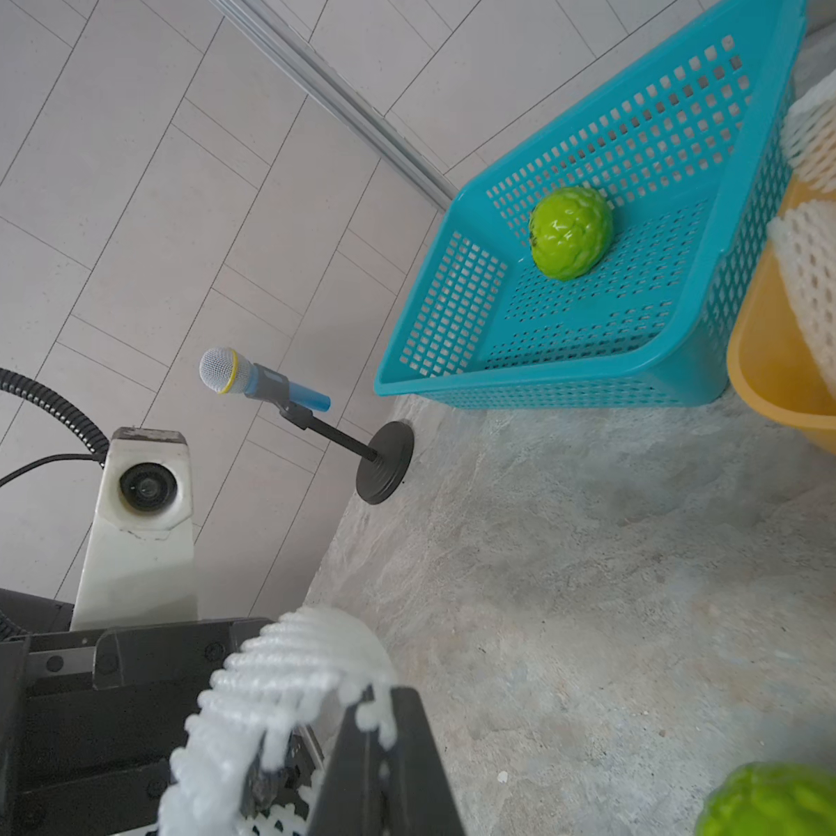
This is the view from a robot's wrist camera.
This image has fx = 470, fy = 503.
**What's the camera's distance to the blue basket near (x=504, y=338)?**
21 in

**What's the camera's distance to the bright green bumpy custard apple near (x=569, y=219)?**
17 in

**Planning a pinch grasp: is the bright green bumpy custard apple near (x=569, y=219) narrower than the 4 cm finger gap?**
No

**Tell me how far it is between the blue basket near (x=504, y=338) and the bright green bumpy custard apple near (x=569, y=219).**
6 in

